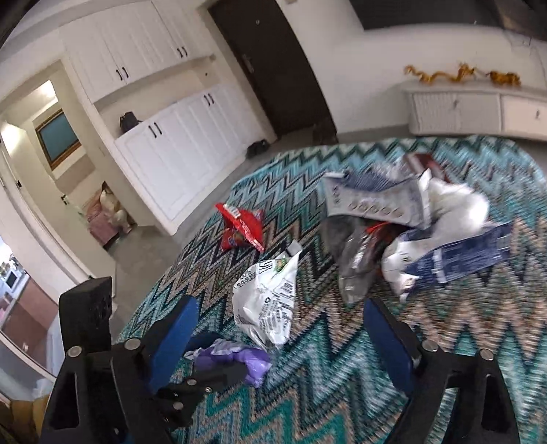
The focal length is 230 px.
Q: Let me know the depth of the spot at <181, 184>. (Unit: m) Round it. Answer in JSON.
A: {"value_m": 1.9}
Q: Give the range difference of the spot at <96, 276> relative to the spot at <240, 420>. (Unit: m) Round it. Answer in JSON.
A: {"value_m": 1.3}
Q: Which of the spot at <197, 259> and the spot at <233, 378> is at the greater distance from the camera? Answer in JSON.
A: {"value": "spot at <197, 259>"}
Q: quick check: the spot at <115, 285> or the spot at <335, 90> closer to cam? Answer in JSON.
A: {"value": "spot at <335, 90>"}
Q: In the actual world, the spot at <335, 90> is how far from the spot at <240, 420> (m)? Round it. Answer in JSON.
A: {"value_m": 1.8}
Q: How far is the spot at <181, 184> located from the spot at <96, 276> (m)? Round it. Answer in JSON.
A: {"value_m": 1.1}
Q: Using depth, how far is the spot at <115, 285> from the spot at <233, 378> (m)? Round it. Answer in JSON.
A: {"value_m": 2.1}
